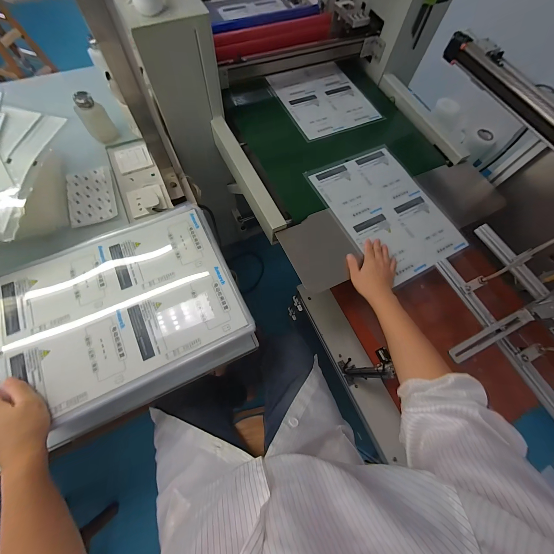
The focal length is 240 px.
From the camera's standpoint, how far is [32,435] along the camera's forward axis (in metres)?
0.33

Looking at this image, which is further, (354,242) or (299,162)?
(299,162)

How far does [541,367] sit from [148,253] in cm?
104.5

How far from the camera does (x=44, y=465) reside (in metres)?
0.34

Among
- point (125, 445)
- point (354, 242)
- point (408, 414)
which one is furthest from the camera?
point (125, 445)

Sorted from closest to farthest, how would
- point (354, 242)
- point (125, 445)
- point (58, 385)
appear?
point (58, 385) < point (354, 242) < point (125, 445)

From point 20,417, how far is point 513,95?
3.833 feet

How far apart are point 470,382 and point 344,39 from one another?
104.1 cm

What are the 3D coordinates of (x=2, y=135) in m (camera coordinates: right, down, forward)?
(-0.509, -0.263, 0.451)

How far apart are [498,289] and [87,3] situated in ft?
3.64

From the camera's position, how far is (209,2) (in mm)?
1027

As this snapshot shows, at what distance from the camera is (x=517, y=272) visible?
0.53 m

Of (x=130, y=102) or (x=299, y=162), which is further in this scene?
(x=299, y=162)

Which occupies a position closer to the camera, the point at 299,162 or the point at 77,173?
the point at 77,173

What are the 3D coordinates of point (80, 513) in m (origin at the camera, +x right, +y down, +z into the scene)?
(-0.861, 1.036, 1.062)

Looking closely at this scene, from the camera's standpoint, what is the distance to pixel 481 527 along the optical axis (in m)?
0.17

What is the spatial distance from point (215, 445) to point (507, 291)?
2.907 ft

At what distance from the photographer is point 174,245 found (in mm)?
477

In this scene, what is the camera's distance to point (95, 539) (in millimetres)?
1053

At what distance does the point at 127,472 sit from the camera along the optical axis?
120.5cm

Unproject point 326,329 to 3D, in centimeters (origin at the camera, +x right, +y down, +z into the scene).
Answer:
(16.8, 17.9, 83.3)

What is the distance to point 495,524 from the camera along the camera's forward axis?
0.17m

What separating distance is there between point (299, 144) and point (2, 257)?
0.84 meters
